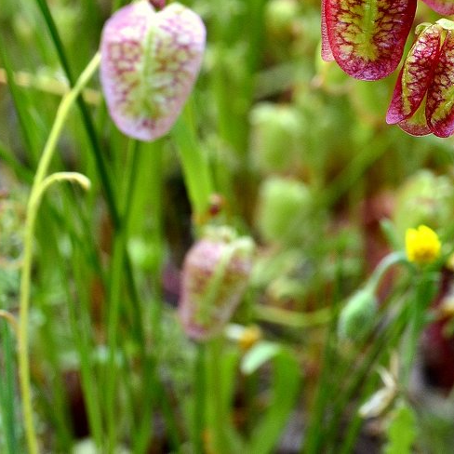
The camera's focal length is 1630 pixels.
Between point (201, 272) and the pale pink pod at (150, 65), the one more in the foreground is the pale pink pod at (150, 65).
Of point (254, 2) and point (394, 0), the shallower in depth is point (394, 0).
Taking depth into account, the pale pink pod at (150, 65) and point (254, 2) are 0.10 m apart.
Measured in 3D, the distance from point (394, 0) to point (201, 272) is 0.05 m.
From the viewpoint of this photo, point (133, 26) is 0.15 m away.
